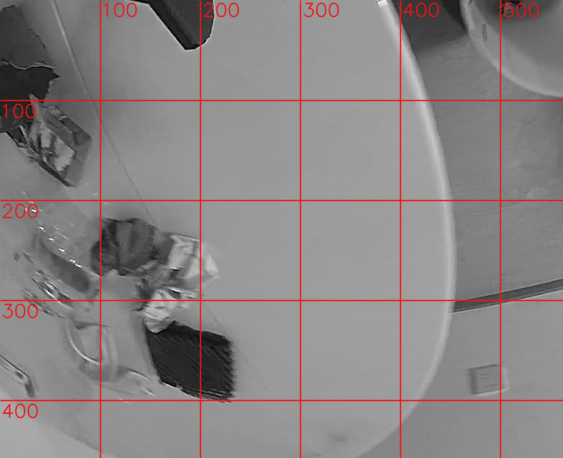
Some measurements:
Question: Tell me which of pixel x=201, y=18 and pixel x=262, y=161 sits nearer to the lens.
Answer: pixel x=201, y=18

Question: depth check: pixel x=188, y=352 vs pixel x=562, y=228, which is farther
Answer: pixel x=562, y=228

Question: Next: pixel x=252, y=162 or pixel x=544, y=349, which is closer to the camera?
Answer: pixel x=252, y=162

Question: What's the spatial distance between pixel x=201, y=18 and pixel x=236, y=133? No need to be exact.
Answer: 21 cm

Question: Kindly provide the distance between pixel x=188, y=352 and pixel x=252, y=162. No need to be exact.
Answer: 25 cm

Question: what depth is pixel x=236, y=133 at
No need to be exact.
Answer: 31 cm

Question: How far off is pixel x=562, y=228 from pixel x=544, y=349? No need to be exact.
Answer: 38 cm

